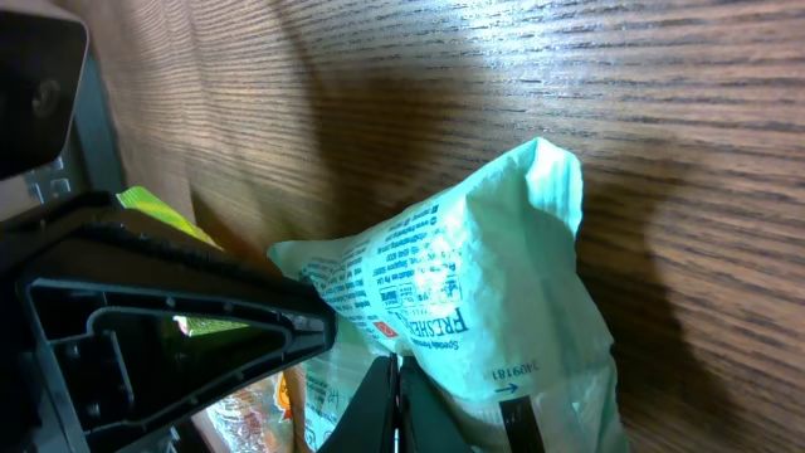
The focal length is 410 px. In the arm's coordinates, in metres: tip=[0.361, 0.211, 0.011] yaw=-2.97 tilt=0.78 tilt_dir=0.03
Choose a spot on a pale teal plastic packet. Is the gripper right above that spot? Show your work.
Pale teal plastic packet: at (454, 283)
Where the gripper would land: (462, 332)
Error right in the image ≈ 0.019 m
Error up in the image ≈ 0.032 m
Image right, in the arm's axes = (cos(yaw), sin(yaw)) = (cos(-2.97), sin(-2.97)) = (-0.985, -0.171)
Image up, in the arm's axes = (-sin(yaw), cos(yaw)) = (0.171, -0.985)
Move = error right · image right + error up · image up = 0.019 · (-0.985, -0.171) + 0.032 · (0.171, -0.985) = (-0.013, -0.035) m
Target = tip + move = (0.361, 0.211) + (-0.013, -0.035) = (0.348, 0.176) m
Distance to move = √((-0.013)² + (-0.035)²) = 0.037 m
Lined up (within 0.02 m)? 0.037 ≥ 0.02, so no
